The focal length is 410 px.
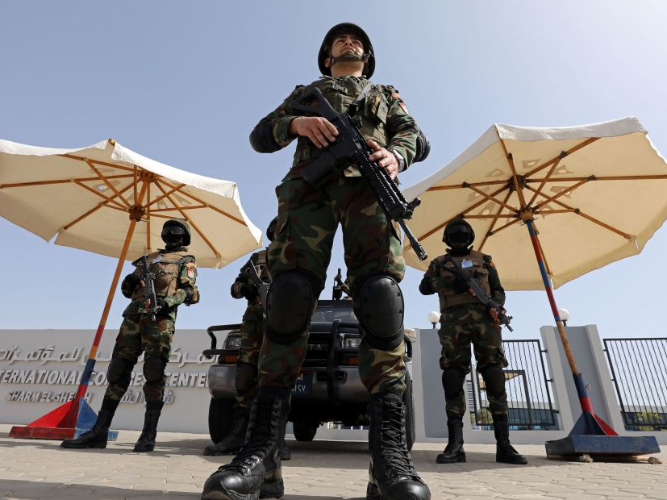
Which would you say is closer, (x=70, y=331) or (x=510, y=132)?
(x=510, y=132)

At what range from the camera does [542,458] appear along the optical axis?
3913mm

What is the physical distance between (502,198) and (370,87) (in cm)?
354

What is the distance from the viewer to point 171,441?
5469mm

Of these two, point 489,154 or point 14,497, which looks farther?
point 489,154

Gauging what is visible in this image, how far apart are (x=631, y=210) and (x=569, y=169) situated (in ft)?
3.02

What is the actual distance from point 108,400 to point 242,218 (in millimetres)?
2284

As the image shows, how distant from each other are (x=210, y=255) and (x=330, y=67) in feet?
13.6

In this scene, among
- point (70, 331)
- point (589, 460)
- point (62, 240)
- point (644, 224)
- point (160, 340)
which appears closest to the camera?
point (589, 460)

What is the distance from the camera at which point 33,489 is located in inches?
60.6

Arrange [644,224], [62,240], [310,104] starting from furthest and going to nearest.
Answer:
[62,240] > [644,224] > [310,104]

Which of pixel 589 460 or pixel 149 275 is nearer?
pixel 589 460

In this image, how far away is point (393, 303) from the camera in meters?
1.62

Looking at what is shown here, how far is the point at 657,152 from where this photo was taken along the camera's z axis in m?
3.88

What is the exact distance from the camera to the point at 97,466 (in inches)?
90.6

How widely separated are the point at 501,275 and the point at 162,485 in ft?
16.2

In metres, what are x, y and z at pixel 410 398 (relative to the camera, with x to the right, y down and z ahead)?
(0.73, 1.41, 3.87)

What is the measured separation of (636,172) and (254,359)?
4.38 m

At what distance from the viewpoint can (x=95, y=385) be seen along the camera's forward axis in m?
10.4

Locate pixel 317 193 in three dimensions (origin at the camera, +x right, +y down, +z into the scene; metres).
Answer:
(-0.07, -0.25, 1.80)

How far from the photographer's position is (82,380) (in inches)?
174

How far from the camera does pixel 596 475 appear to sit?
2416mm

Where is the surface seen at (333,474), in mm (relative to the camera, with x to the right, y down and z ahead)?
(3, 1324, 2425)
